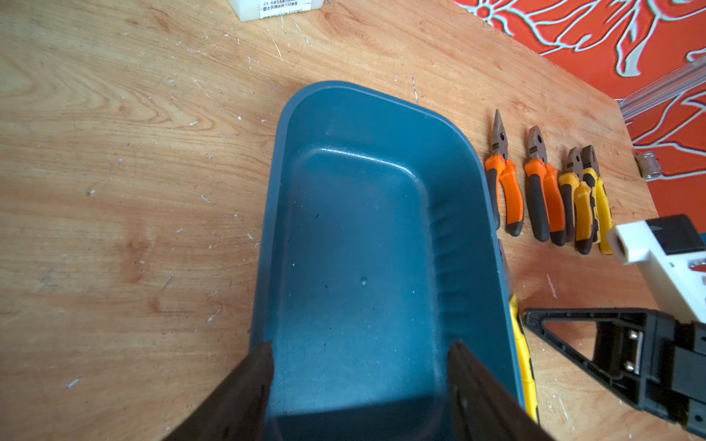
Would you need to slide right to line up with the blue tub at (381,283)?
yes
Camera-to-blue tub range?
approximately 0.206 m
With 0.14 m more along my pointing direction, would I still be short of the pliers at (501,169)?
yes
Tell me if the pliers at (501,169) is further right than the fingers.
yes
